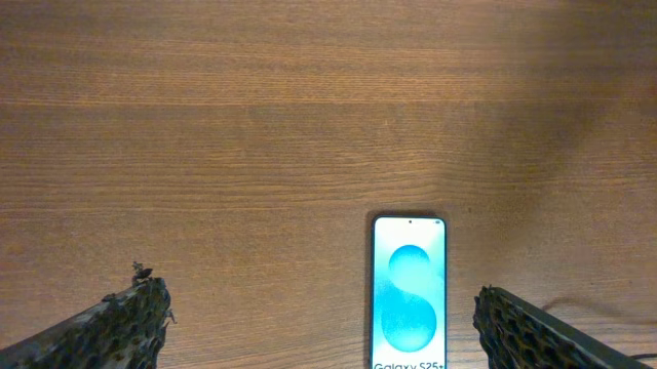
From the end effector fingertips to the phone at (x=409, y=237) it is 10 inches.
